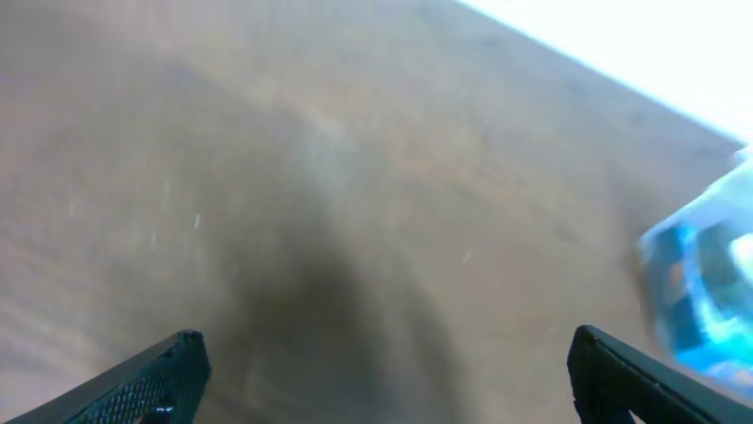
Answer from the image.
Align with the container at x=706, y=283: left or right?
right
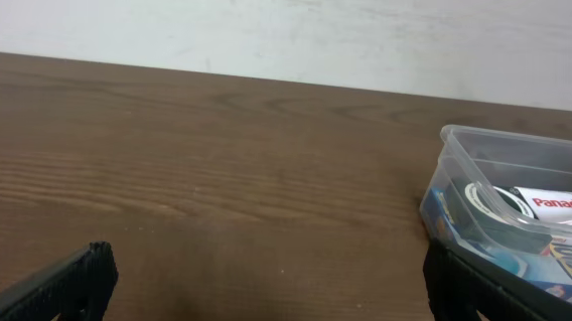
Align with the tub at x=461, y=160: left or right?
right
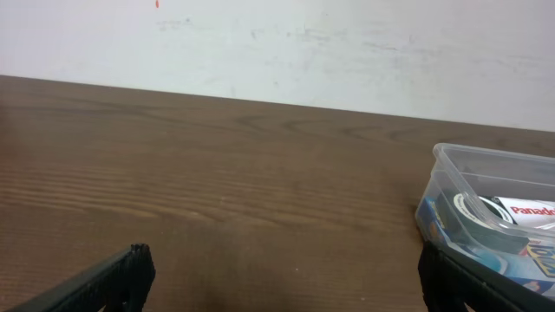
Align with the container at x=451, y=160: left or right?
right
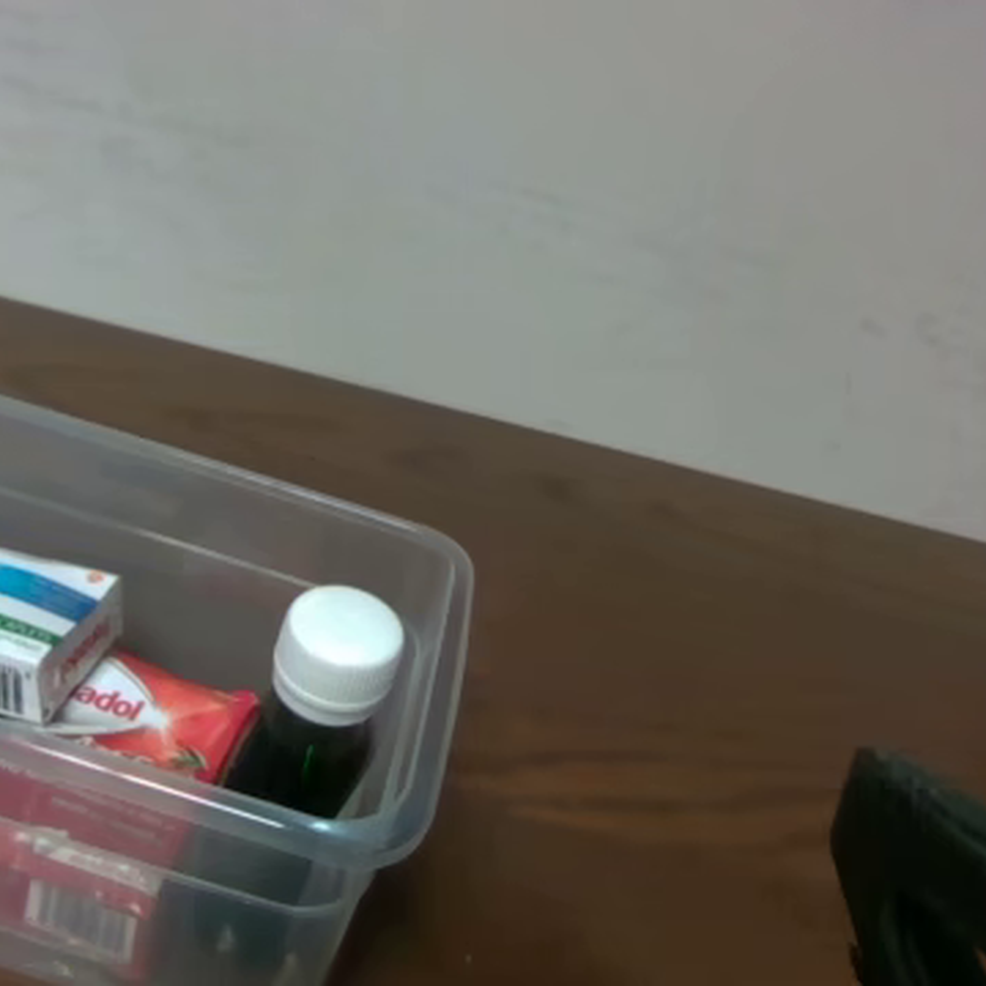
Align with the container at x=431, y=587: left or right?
right
